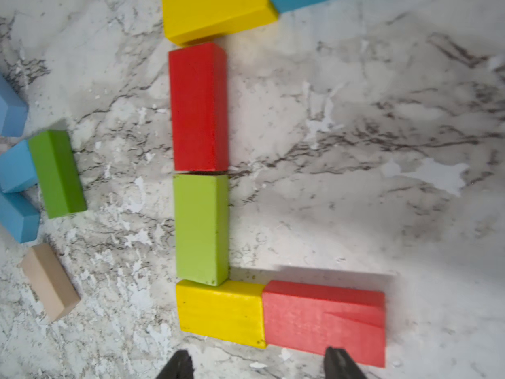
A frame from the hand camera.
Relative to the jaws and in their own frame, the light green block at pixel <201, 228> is 3.0 cm left, 1.0 cm up and 7.4 cm forward.
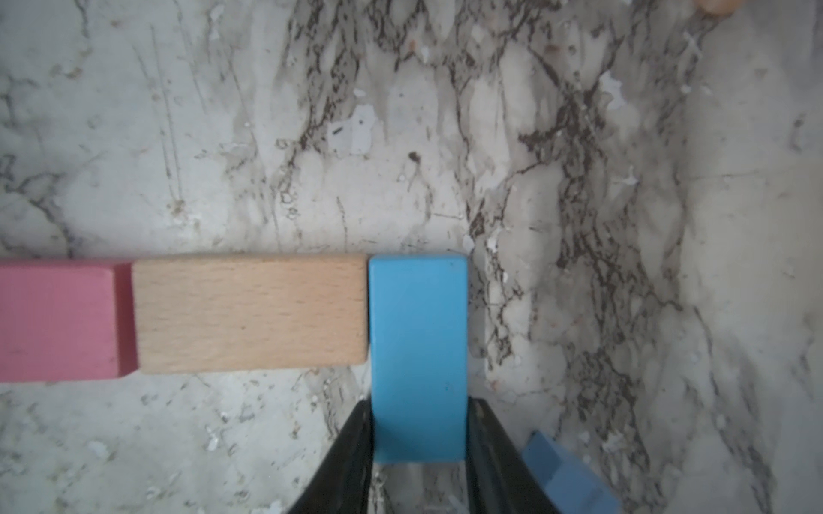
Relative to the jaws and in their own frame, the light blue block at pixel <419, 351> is 0.1 cm right, 2.7 cm up and 0.1 cm forward.
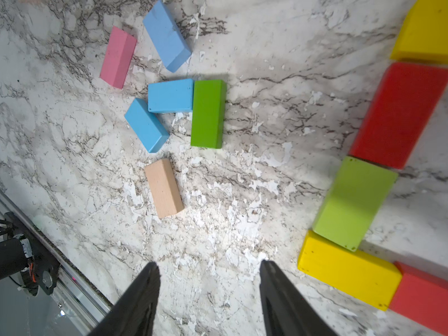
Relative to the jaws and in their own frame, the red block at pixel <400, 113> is 12.7 cm right, 6.2 cm up and 6.3 cm forward.
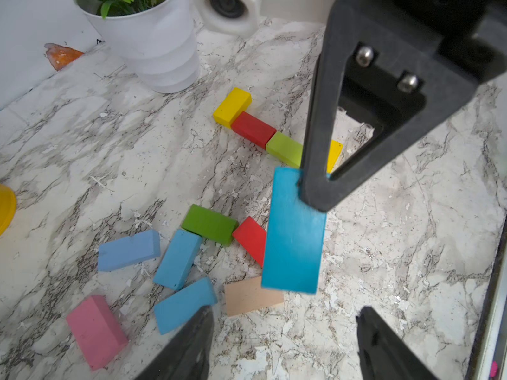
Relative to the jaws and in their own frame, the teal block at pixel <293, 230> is 0.5 cm right, 2.9 cm up and 1.9 cm forward.
